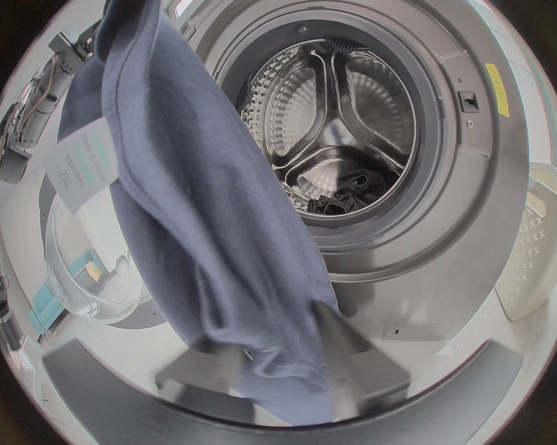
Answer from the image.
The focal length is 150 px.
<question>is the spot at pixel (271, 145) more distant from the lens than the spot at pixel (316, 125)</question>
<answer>yes</answer>
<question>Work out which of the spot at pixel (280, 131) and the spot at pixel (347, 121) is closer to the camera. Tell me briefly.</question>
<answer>Going with the spot at pixel (347, 121).</answer>
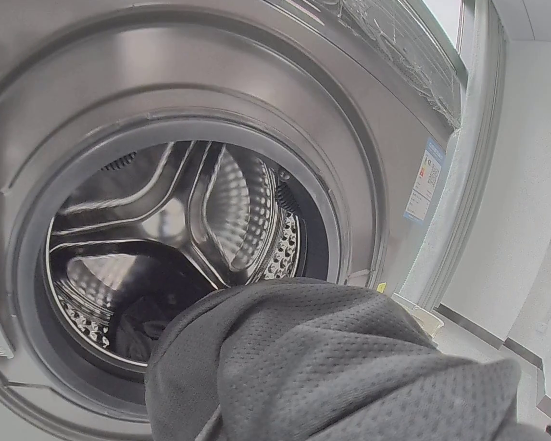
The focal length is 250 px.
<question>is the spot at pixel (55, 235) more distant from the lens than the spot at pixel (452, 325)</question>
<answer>no</answer>
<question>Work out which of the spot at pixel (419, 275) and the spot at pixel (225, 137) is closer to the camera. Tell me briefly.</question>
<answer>Going with the spot at pixel (225, 137).</answer>
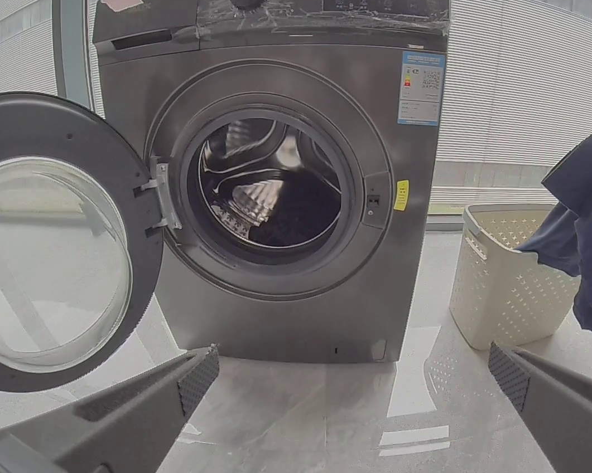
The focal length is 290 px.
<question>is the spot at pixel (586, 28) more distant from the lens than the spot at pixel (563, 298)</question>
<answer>yes</answer>
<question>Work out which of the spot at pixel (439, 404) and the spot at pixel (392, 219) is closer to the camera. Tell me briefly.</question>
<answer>Going with the spot at pixel (392, 219).</answer>
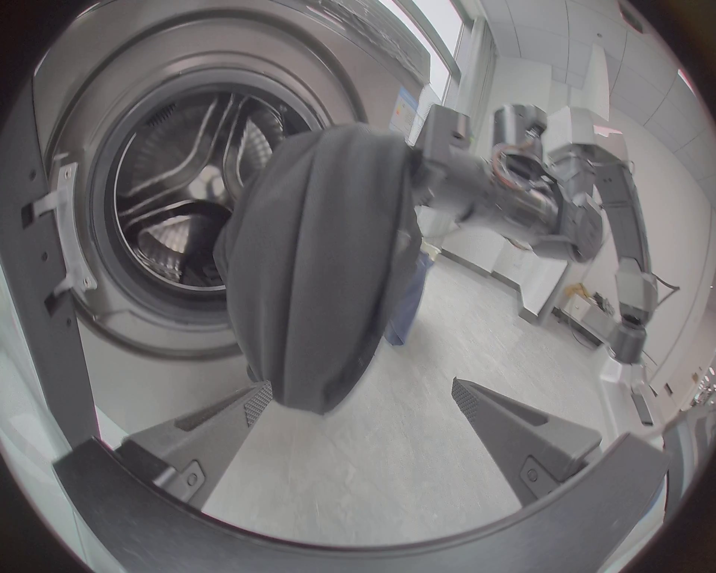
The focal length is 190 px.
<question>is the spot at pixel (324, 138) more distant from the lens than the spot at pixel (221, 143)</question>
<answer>no</answer>
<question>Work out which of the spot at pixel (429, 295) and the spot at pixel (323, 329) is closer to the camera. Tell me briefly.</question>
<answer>Going with the spot at pixel (323, 329).</answer>
